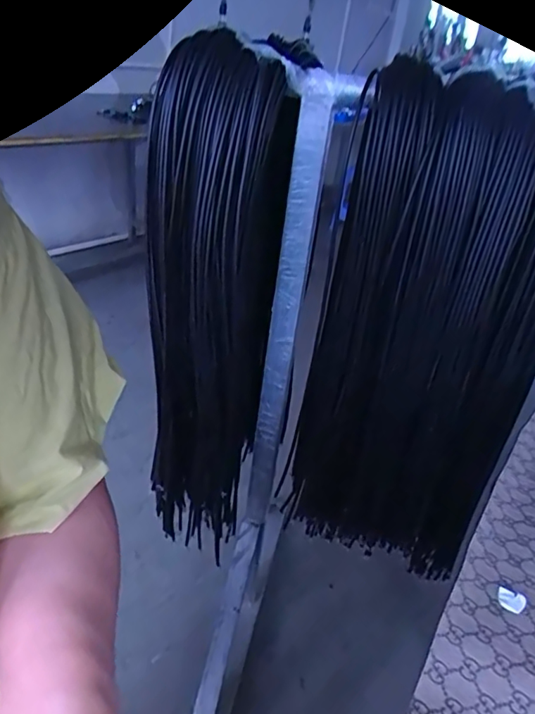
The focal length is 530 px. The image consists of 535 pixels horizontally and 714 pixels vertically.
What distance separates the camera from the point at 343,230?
0.628 metres

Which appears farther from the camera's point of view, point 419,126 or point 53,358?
point 419,126

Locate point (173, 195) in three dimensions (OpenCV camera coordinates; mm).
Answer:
(-107, -185, 610)

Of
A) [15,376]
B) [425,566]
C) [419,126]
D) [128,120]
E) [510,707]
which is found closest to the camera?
[15,376]

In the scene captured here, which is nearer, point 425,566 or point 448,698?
point 448,698

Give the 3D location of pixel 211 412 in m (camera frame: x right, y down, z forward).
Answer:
(-0.077, 0.077, 0.731)

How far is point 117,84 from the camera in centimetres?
58.4

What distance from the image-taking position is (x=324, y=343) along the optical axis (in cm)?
72.3

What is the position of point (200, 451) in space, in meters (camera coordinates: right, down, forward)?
(-0.097, 0.137, 0.771)

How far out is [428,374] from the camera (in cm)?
67.5

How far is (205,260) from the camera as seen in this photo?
0.622 m

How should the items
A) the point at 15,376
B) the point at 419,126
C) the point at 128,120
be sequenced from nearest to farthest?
the point at 15,376 → the point at 419,126 → the point at 128,120

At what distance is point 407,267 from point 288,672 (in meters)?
0.852

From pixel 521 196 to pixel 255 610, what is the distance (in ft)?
2.994

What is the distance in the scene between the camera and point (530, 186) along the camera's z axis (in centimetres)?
51.8

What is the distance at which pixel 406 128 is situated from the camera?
1.778 feet

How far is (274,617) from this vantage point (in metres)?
1.087

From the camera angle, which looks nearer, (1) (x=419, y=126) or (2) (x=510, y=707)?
(2) (x=510, y=707)

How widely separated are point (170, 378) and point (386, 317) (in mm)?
297

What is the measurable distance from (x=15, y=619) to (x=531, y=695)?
29.7 centimetres

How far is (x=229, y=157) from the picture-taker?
0.568 meters

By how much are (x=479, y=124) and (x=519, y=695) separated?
0.474 m

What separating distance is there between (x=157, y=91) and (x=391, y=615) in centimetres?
100.0
